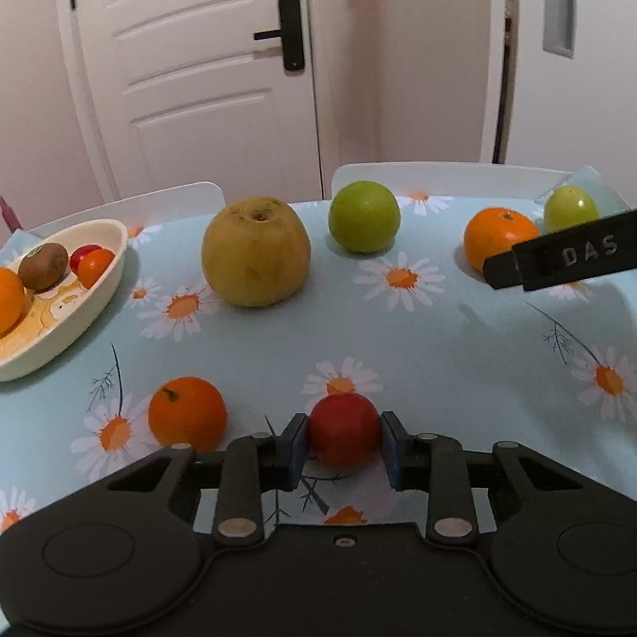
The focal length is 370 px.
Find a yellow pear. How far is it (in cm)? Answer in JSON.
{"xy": [256, 244], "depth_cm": 19.7}
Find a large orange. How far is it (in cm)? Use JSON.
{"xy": [493, 231], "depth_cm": 22.2}
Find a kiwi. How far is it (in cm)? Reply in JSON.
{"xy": [44, 266], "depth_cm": 24.3}
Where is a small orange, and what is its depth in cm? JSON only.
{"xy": [188, 407], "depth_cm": 14.8}
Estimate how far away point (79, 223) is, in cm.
28.8
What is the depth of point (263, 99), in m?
0.932
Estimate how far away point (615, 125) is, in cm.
32.4
